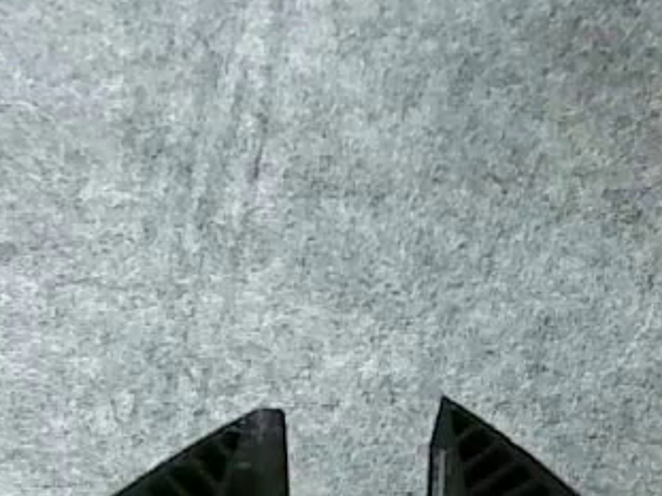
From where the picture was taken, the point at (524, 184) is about 181 mm away.
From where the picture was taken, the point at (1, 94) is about 173 mm away.
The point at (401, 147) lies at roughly 178 mm from the camera.
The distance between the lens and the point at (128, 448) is 202 mm.
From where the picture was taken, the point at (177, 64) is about 172 mm away.
